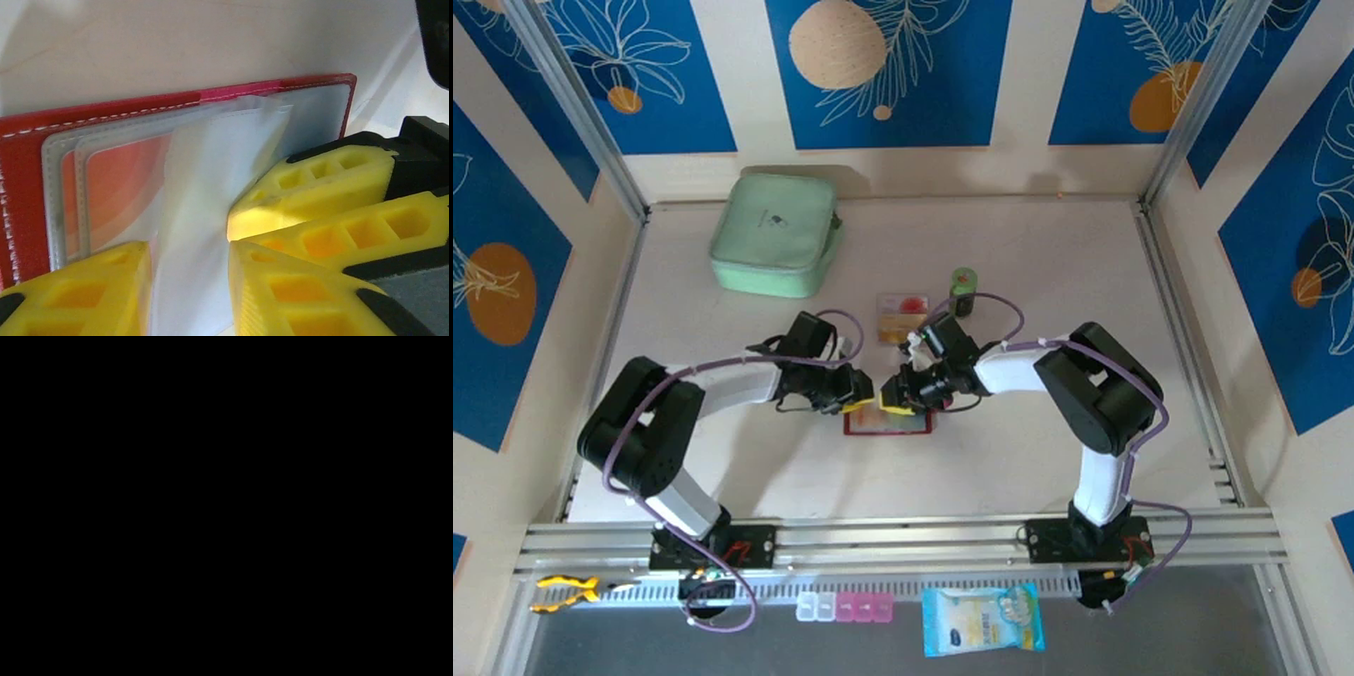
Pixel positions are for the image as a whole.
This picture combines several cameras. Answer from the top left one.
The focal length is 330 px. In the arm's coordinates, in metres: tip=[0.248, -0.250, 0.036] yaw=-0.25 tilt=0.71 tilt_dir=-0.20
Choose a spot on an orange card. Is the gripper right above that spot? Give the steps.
Orange card: pixel (118, 187)
Where the gripper would land: (162, 234)
Offset right in the image ≈ -0.013 m
Offset up in the image ≈ 0.023 m
Image right, in the arm's axes = (cos(yaw), sin(yaw)) = (cos(-0.25), sin(-0.25)) = (0.969, -0.247)
Image up, in the arm's axes = (-sin(yaw), cos(yaw)) = (0.247, 0.969)
Move = offset right × image right + offset up × image up = -0.013 × (0.969, -0.247) + 0.023 × (0.247, 0.969) = (-0.007, 0.025) m
Target = tip + move = (0.248, -0.250) + (-0.007, 0.025) = (0.241, -0.225) m
Distance to move = √((-0.007)² + 0.025²) = 0.026 m
Lined up (within 0.02 m)? 0.026 ≥ 0.02, so no
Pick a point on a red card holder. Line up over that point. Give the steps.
Red card holder: pixel (4, 187)
Where the gripper would land: (162, 234)
Offset right in the image ≈ -0.038 m
Offset up in the image ≈ 0.034 m
Image right, in the arm's axes = (cos(yaw), sin(yaw)) = (cos(-0.25), sin(-0.25)) = (0.969, -0.247)
Image up, in the arm's axes = (-sin(yaw), cos(yaw)) = (0.247, 0.969)
Move = offset right × image right + offset up × image up = -0.038 × (0.969, -0.247) + 0.034 × (0.247, 0.969) = (-0.028, 0.042) m
Target = tip + move = (0.248, -0.250) + (-0.028, 0.042) = (0.220, -0.208) m
Distance to move = √((-0.028)² + 0.042²) = 0.050 m
Lined up already (within 0.02 m)? 0.050 ≥ 0.02, so no
